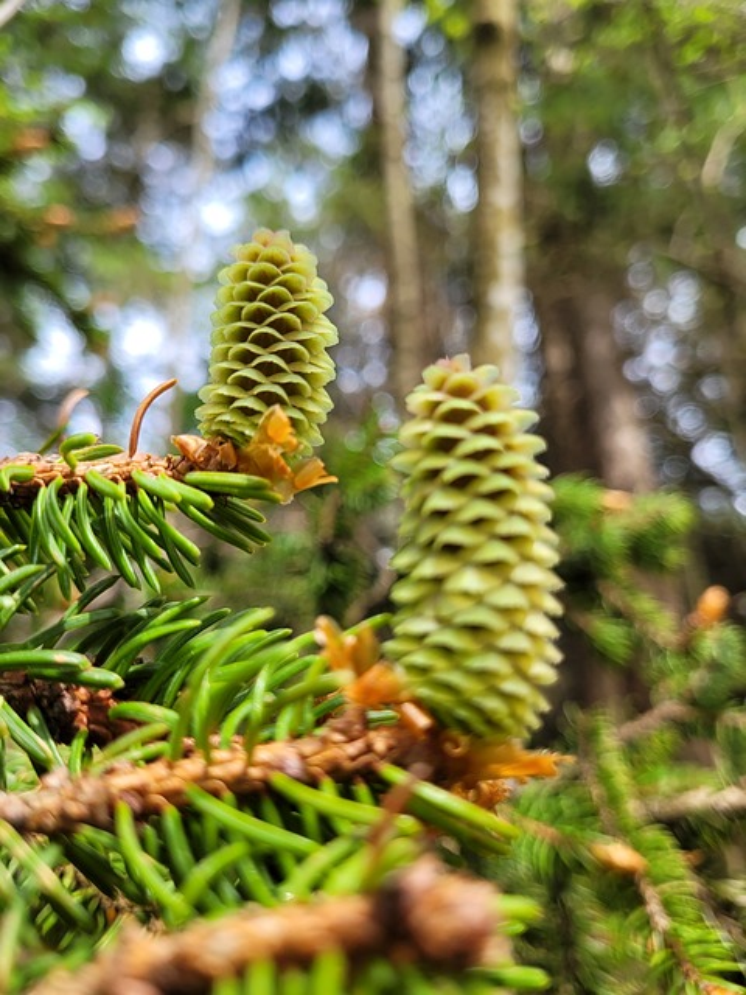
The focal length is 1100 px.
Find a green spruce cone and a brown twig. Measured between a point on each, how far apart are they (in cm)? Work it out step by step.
Green spruce cone: pixel (474, 555), depth ≈ 11.7 cm
Brown twig: pixel (143, 412), depth ≈ 14.6 cm
Offset in the image plane ≈ 4.5 cm
Depth offset = 14.6 - 11.7 = 2.9 cm
Total distance = √(offset in the image plane² + depth offset²) = √(4.5² + 2.9²) = 5.4 cm
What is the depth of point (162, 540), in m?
0.142
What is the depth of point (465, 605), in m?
0.115
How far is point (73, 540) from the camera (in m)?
0.134
